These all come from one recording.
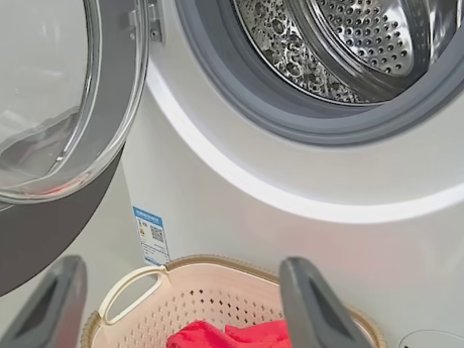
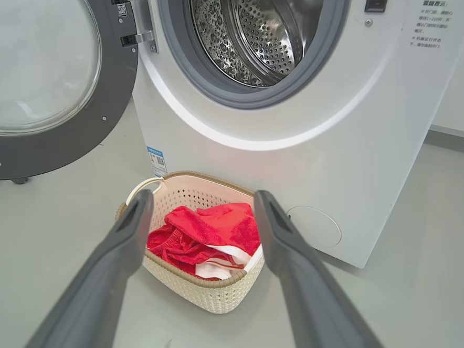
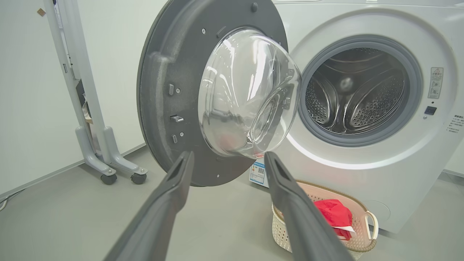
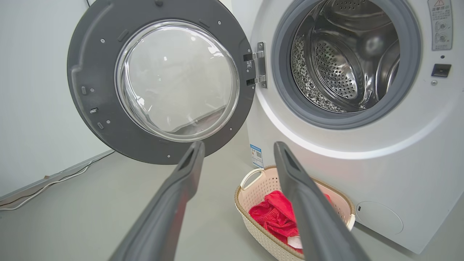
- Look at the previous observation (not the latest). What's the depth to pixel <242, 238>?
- 56.6 cm
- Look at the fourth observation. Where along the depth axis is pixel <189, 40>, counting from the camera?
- 40.2 cm
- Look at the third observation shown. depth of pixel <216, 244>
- 54.0 cm
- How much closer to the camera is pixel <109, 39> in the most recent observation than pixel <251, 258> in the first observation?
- 26.5 cm
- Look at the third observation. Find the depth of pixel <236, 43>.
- 31.7 cm
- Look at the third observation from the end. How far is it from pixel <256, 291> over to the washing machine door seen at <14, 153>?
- 50.9 cm
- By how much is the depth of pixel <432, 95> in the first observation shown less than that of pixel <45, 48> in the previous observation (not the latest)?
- 17.9 cm
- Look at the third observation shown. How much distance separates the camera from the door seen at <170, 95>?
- 26.9 cm
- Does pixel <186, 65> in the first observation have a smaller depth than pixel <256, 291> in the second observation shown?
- Nope
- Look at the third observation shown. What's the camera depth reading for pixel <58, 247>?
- 46.1 cm
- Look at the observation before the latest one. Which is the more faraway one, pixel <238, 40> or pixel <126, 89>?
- Pixel <126, 89>
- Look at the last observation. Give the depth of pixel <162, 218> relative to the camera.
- 6.6 cm
